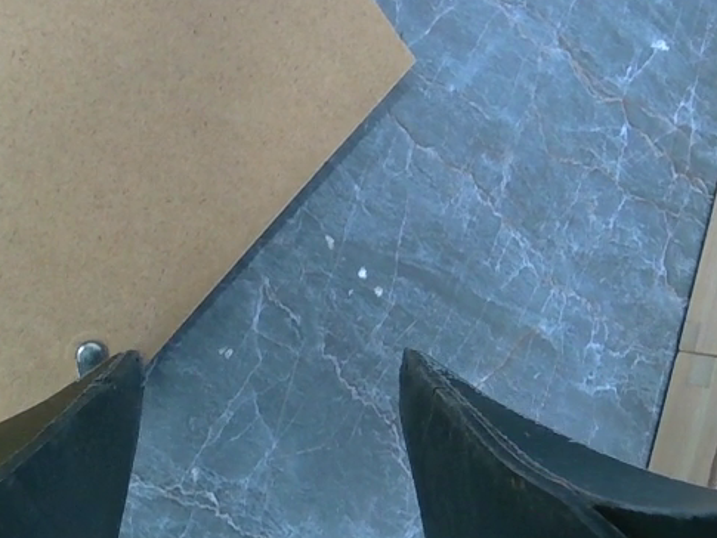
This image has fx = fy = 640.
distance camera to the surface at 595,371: 22.0 cm
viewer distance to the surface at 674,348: 23.3 cm
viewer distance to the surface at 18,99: 14.2 cm
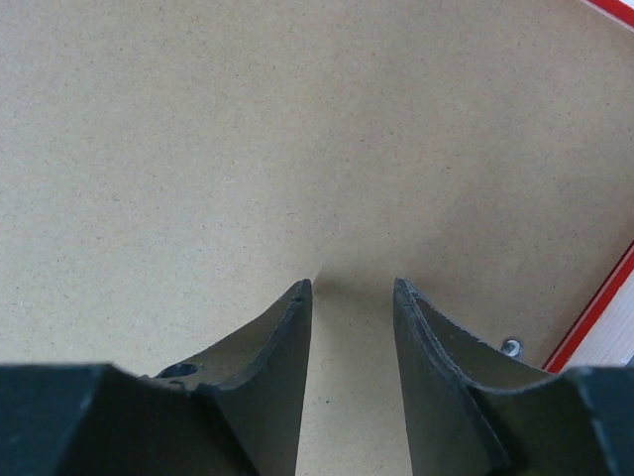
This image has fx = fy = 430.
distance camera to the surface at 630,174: 13.6 cm
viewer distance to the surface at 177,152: 16.4 cm
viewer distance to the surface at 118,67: 16.6 cm
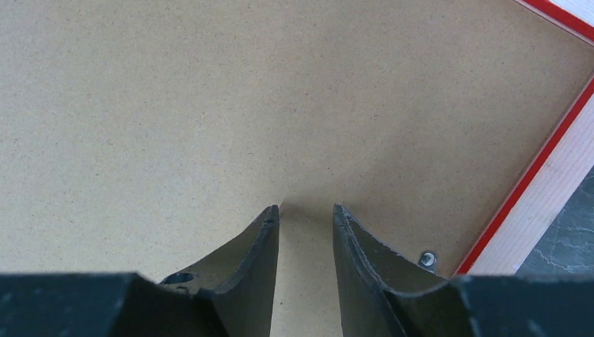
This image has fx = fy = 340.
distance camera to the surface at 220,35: 15.6 cm
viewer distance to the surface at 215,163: 15.9 cm
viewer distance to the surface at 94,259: 17.0 cm
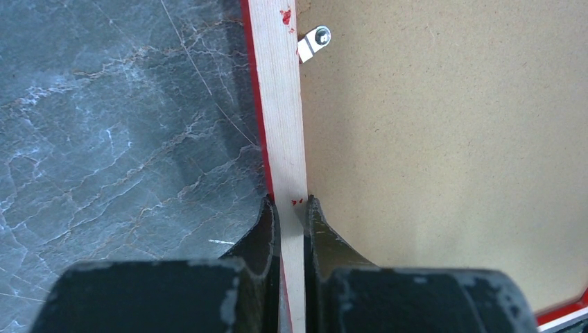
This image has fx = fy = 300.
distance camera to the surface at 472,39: 13.3 cm
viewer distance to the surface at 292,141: 12.1 cm
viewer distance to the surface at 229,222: 15.6 cm
